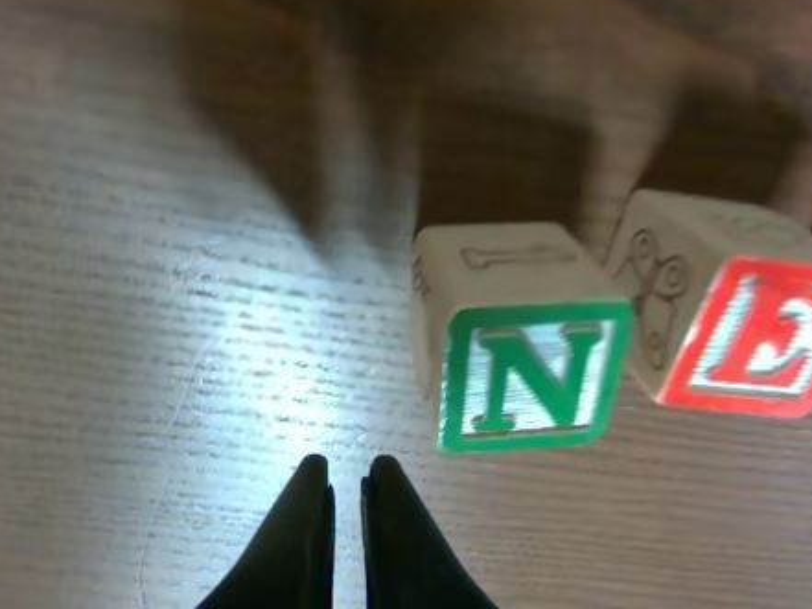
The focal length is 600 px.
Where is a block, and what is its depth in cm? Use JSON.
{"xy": [520, 311], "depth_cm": 9.0}
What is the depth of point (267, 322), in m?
0.123
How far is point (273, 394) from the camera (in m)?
0.132
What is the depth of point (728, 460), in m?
0.153
